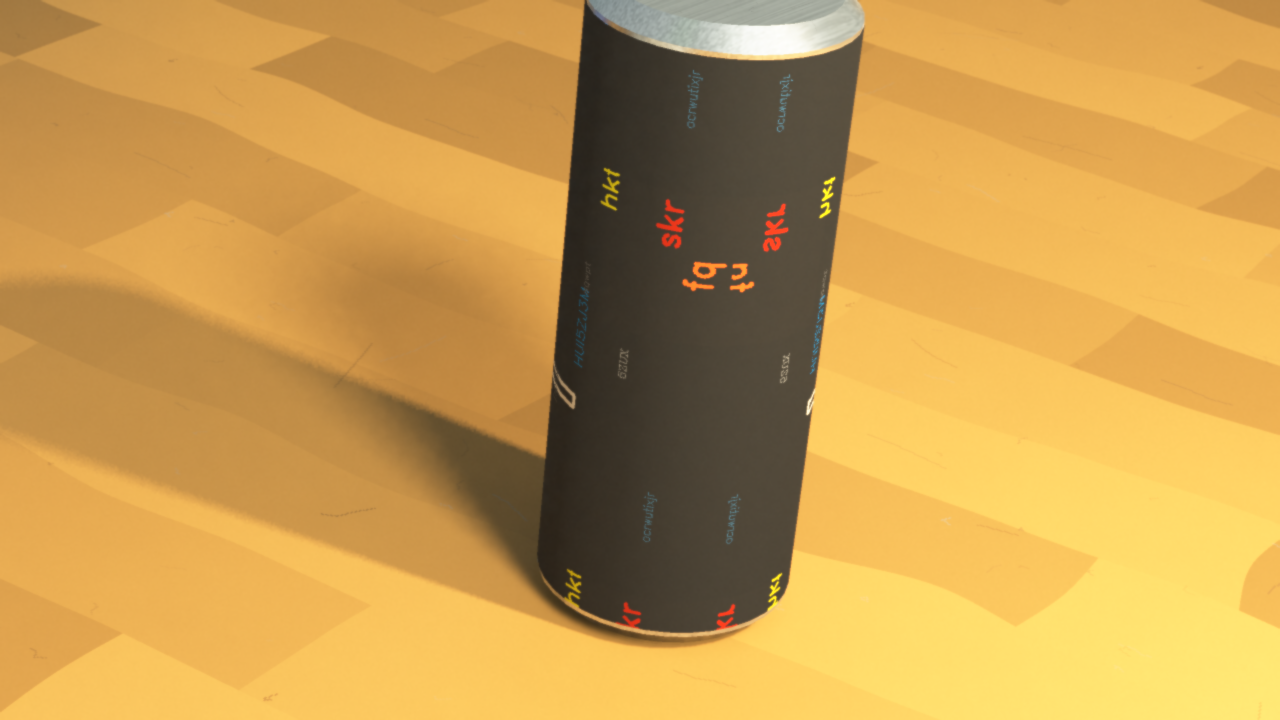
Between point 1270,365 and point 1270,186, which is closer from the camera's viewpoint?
point 1270,365

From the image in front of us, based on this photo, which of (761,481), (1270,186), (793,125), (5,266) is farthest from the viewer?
(1270,186)

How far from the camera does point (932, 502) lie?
0.623 meters

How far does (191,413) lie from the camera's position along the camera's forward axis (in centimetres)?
62.8

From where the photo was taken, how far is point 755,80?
0.502 metres

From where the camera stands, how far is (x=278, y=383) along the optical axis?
64.4cm

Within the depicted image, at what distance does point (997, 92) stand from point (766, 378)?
33.6 centimetres

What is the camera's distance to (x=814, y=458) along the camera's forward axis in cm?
63.6

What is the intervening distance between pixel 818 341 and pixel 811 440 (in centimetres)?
10.0

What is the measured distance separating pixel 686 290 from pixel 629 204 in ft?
0.064

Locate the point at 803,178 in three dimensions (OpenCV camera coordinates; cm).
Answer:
(3.1, -3.4, 51.7)

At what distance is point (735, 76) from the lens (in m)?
0.501

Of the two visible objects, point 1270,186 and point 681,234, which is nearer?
point 681,234

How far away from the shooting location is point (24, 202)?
71.8cm

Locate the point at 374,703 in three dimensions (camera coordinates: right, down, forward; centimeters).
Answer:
(-5.1, 6.6, 53.5)

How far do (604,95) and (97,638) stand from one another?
14.8 cm

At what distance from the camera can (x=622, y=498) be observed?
1.788ft
